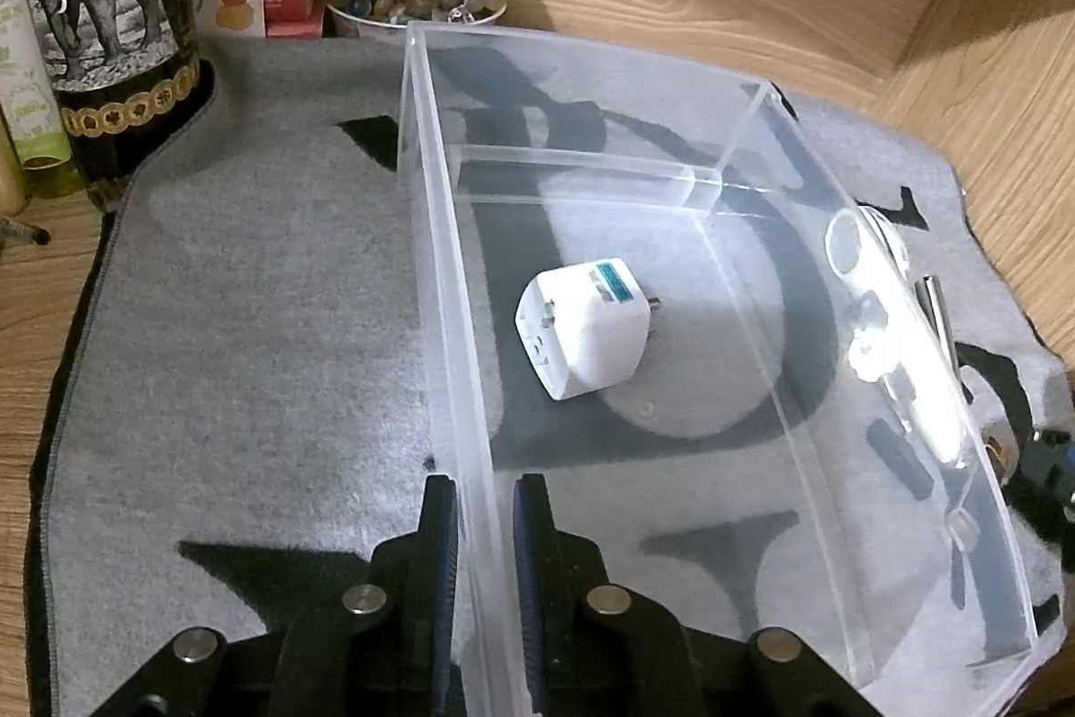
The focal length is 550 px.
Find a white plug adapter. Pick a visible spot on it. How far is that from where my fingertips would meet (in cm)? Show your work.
Where the fingertips would meet: pixel (485, 498), depth: about 13.1 cm
White plug adapter: pixel (584, 327), depth: about 15.7 cm
Ahead = object depth - fingertip depth = 15.7 - 13.1 = 2.6 cm
Right of the fingertips: about 2.8 cm
Down from the fingertips: about -4.3 cm
Straight-line distance = sqrt(ahead^2 + right^2 + down^2) = sqrt(2.6^2 + 2.8^2 + (-4.3)^2) = 5.8 cm
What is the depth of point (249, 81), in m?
0.233
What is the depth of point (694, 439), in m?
0.189
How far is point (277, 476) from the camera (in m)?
0.157
